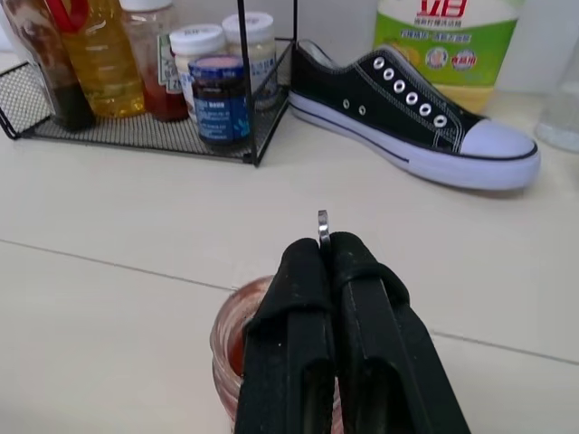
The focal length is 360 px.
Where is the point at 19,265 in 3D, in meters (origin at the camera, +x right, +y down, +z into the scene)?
(-0.197, 0.035, 0.261)

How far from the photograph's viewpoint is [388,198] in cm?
31.0

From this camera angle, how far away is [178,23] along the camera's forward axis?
374 millimetres

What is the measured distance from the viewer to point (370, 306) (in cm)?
6.3

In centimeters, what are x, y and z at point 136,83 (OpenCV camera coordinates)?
(-17.5, -15.7, 41.5)

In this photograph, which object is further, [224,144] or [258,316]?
[224,144]

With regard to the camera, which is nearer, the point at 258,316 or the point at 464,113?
the point at 258,316

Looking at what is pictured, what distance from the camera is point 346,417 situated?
0.063 m

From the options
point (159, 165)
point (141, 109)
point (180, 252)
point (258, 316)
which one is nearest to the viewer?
point (258, 316)

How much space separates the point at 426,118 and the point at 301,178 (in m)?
0.122

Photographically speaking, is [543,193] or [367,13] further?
[367,13]

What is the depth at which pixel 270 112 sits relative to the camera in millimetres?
429

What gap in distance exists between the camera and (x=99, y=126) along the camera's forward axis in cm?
41.9

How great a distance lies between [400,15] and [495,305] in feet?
0.967

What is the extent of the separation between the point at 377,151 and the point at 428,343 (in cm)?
31.7

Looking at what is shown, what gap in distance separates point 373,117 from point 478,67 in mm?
131

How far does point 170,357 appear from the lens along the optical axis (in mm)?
206

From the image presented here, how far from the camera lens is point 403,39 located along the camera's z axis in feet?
1.220

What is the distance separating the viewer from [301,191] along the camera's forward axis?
1.049ft

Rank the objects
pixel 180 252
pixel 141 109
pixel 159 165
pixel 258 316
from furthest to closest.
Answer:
pixel 141 109 > pixel 159 165 > pixel 180 252 > pixel 258 316

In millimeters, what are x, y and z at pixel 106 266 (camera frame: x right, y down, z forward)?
(-131, 35, 259)

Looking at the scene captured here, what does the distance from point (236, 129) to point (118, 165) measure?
0.125m

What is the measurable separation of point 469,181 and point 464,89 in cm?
14.2
